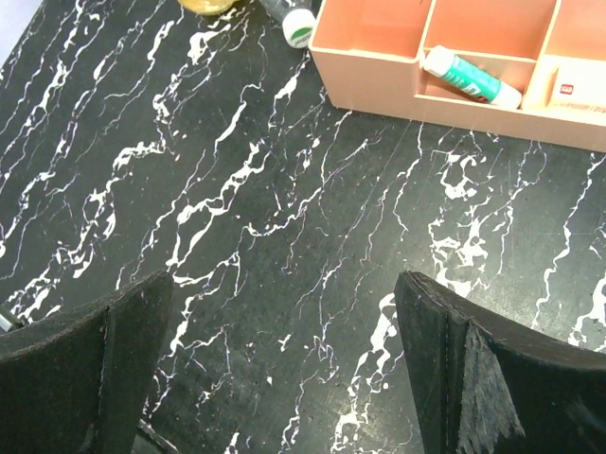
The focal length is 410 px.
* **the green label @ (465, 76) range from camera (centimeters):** 30.5
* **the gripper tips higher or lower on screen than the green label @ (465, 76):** lower
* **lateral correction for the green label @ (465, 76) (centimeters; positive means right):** +13.2
